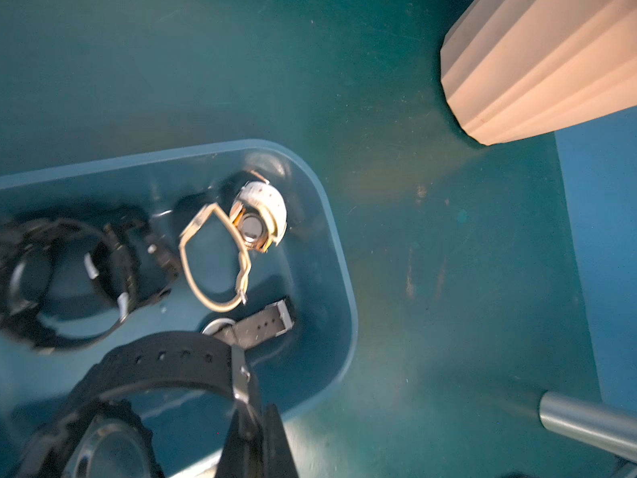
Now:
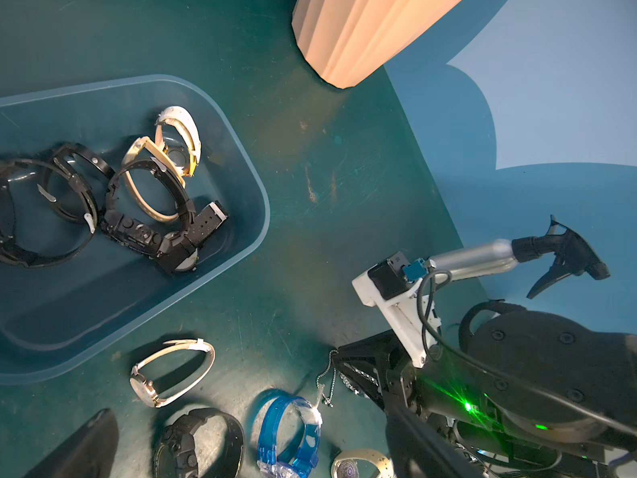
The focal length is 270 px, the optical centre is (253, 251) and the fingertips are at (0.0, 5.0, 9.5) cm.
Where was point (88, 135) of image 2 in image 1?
[153, 196]
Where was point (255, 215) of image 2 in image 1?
[334, 333]
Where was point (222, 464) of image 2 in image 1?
out of view
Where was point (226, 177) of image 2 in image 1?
[307, 262]
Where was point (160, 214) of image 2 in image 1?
[209, 300]
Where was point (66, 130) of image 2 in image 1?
[127, 192]
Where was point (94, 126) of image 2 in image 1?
[162, 187]
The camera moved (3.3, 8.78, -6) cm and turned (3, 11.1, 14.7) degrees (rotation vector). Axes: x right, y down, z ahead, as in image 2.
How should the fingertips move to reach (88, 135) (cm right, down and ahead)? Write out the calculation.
Same point in image 1: (153, 196)
Lens distortion: small
With the camera's turn undone = (153, 196) rotated by (-3, -11.1, -14.7) degrees = (79, 242)
Disparity in y = 242 - 135 = 107 px
Pixels from centre = 242 - 251 = -9 px
Depth = (focal length · move down - pixels from centre · move ahead) / disparity = (270 · 8.78 - (-9) · (-6)) / 107 = (2370.6 - 54) / 107 = 2316.6 / 107 = 21.7 cm
Right of the camera ≈ -13.3 cm
Down from the camera ≈ -8.8 cm
Offset = (right, down, depth) - fingertips = (-13.3, -8.8, 21.7) - (0.0, 5.0, 9.5) = (-13.3, -13.8, 12.2) cm
Would the fingertips close on that exact spot? no
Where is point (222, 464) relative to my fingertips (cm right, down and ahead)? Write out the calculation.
Same point in image 1: out of view, so can't triangulate
Depth ≈ 24.4 cm
Right of the camera ≈ -2.8 cm
Down from the camera ≈ 18.0 cm
Offset = (right, down, depth) - fingertips = (-2.8, 18.0, 24.4) - (0.0, 5.0, 9.5) = (-2.8, 13.0, 14.9) cm
Would the fingertips close on that exact spot? no
